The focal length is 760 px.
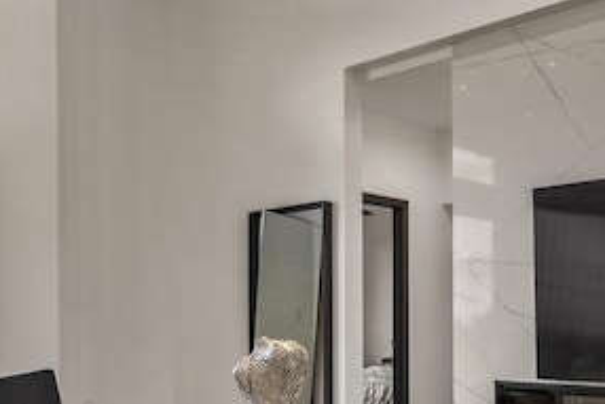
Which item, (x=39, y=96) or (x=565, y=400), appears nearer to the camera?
(x=565, y=400)

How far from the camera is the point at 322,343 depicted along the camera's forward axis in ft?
17.4

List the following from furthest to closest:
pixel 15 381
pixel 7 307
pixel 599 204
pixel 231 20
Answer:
pixel 231 20, pixel 7 307, pixel 15 381, pixel 599 204

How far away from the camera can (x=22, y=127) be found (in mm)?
5565

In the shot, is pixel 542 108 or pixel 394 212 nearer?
pixel 542 108

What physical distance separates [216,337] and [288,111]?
194cm

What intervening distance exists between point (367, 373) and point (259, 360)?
586 centimetres

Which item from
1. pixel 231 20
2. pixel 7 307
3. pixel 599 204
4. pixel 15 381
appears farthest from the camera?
pixel 231 20

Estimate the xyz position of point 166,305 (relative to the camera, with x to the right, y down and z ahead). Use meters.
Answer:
(-1.13, 0.90, 6.70)

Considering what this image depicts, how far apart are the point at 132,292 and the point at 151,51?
2027 mm

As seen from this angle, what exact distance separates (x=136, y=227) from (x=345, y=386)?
243cm

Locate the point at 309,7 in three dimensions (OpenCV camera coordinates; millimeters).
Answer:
(83, -1383, 5707)

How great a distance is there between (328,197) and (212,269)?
58.7 inches

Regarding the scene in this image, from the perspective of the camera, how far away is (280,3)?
19.6 feet

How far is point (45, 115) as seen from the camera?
18.6ft

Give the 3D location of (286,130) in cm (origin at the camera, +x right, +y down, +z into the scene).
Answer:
(-9, -52, 585)

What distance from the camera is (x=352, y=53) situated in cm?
530

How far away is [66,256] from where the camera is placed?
6204mm

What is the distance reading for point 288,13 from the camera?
5888 mm

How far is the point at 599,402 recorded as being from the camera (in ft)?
12.5

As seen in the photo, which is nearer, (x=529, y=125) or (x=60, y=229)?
(x=529, y=125)

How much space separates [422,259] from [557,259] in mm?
2664

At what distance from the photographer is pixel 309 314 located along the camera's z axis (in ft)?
17.7
